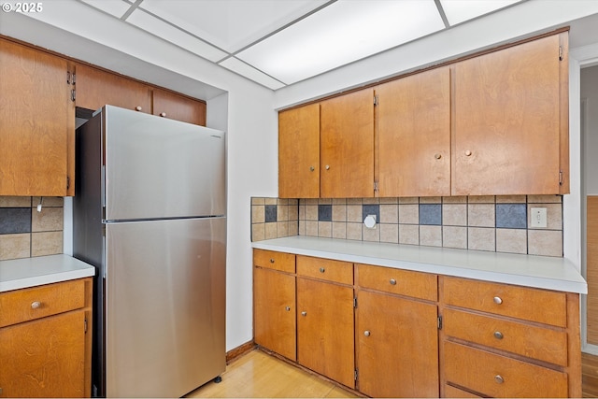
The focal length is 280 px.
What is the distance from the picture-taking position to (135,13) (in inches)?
60.1

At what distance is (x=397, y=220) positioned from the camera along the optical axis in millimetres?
2236

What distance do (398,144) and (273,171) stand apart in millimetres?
1151

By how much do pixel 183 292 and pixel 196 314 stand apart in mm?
189

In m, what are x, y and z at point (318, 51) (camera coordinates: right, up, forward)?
(0.13, 0.99, 1.92)

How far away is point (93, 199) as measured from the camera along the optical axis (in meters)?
1.56

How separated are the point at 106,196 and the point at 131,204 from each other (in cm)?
12

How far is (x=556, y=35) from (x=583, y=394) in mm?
2119

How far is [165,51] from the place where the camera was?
182 cm

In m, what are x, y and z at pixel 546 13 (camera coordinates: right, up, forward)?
(1.22, 0.91, 1.40)

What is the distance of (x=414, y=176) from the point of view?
6.14ft

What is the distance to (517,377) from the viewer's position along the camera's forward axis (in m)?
1.26

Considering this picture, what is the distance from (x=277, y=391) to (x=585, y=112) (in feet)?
10.3

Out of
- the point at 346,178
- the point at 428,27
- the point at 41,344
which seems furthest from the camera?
the point at 346,178

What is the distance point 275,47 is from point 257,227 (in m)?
1.37

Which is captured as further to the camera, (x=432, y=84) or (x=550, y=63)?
(x=432, y=84)

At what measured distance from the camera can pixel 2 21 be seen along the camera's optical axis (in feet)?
4.46

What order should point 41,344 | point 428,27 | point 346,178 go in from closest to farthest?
point 41,344
point 428,27
point 346,178

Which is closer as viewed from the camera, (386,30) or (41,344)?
(41,344)

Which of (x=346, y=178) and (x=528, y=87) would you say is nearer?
(x=528, y=87)

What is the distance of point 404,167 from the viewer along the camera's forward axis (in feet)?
6.28

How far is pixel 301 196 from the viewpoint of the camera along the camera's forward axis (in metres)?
2.47

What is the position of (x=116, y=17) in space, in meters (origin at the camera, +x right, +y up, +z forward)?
(-1.00, 1.00, 1.56)
